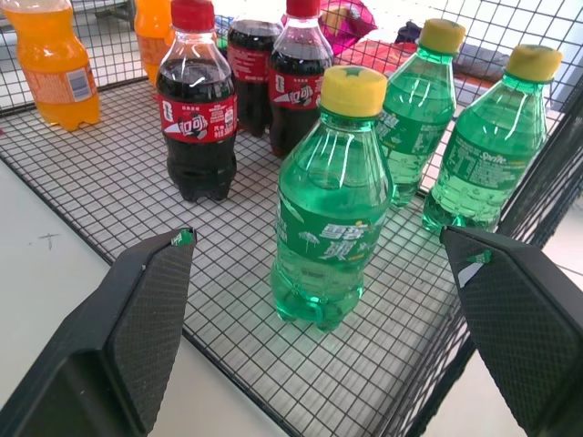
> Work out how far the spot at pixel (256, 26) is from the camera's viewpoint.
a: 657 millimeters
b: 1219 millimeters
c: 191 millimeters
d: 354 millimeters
d
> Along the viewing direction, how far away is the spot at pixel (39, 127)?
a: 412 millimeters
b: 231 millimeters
a
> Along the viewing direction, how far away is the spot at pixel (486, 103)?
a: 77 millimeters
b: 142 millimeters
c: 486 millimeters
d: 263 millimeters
d
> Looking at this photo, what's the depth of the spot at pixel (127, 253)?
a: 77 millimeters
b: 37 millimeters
a
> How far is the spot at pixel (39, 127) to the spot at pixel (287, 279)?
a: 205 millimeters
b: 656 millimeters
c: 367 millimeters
c
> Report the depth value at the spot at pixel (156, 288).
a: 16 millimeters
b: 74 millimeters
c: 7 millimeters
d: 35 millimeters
b
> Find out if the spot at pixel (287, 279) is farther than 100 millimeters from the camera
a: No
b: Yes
b
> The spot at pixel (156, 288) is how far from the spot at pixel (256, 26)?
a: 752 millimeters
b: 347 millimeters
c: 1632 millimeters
b
